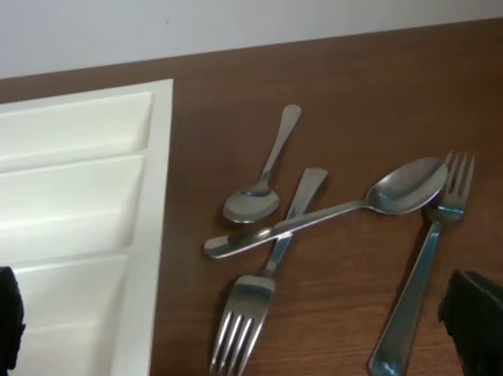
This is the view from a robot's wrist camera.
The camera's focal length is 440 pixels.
Input: In order to align with the spoon at [405, 190], should the arm translate left or right?
Output: right
Input: What up/down adjustment of the end effector, in its own frame, centers it on the fork at [252, 295]? Spell it out.
Output: fourteen centimetres down
Input: how much further forward from the fingertips to the fork at [252, 295]
Spell it out.
Output: thirteen centimetres
Input: By how much should the gripper move forward to bring its tips level with the spoon at [405, 190]? Spell it out.
Output: twenty-one centimetres
Input: Does aligning the hand with the fork at [252, 295] involve moving right? (yes/no)
Output: yes
